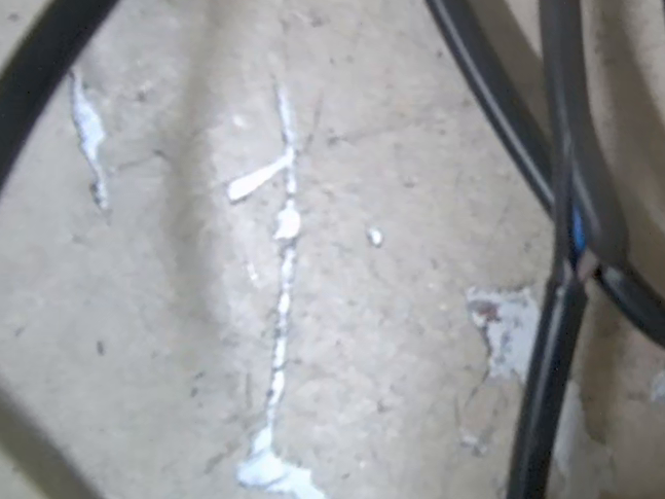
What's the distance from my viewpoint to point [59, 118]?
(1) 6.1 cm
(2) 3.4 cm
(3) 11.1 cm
(3)
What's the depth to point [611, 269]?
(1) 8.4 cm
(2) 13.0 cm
(1)
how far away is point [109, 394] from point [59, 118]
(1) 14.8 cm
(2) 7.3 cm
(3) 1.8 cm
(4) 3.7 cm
(4)
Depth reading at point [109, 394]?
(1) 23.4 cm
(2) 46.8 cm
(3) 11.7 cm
(3)
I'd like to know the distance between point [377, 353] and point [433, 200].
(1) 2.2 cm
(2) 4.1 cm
(1)
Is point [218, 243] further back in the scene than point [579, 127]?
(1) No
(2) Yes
(2)
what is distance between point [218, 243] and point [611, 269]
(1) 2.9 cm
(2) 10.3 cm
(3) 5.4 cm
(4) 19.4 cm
(3)
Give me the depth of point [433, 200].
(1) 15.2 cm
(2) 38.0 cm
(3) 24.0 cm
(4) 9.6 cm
(4)
